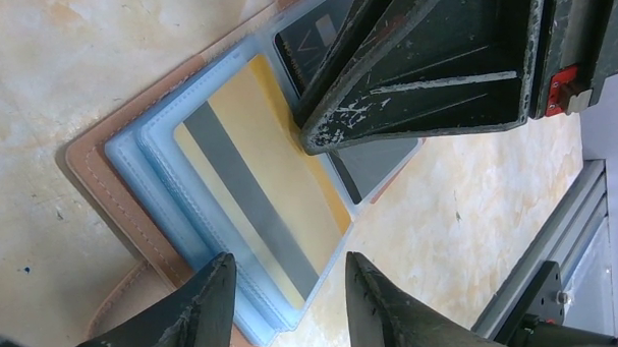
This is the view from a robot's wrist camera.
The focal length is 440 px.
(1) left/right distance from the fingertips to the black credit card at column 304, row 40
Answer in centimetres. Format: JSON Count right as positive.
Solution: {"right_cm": 0.6}
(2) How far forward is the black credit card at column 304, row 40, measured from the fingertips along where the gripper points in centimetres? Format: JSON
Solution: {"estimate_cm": 8.4}
